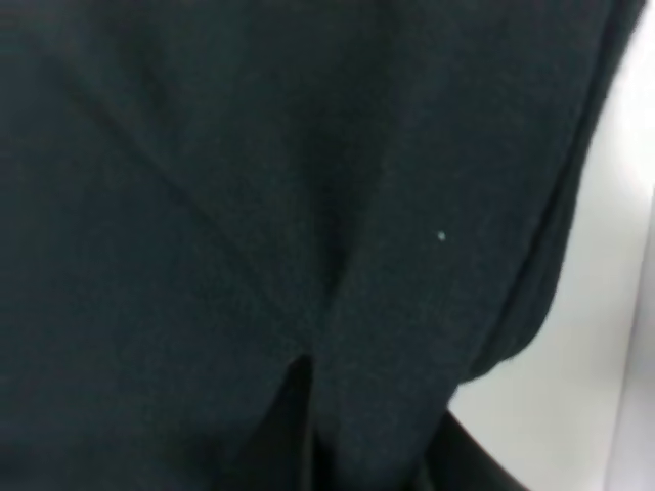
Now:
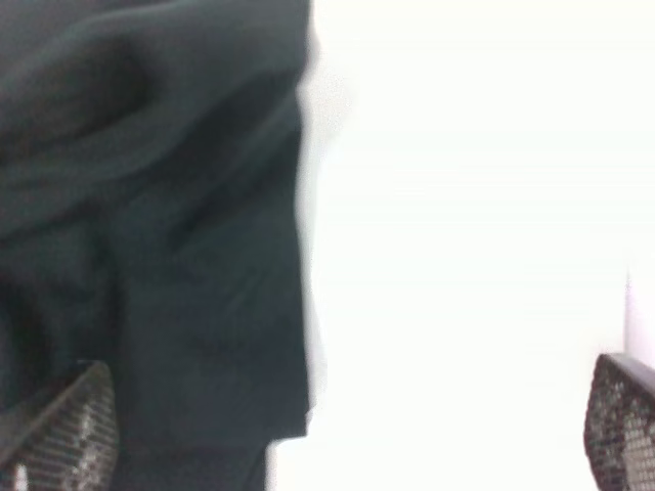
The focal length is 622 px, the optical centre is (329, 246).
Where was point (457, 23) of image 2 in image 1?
out of view
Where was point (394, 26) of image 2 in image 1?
out of view
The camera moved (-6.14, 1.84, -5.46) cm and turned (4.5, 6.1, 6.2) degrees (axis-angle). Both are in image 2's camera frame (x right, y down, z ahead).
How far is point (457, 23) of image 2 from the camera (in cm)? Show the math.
Match in image 1: out of view, so can't triangulate
Estimated depth ≈ 31.1 cm
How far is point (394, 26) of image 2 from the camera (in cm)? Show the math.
Match in image 1: out of view, so can't triangulate
Estimated depth ≈ 30.0 cm
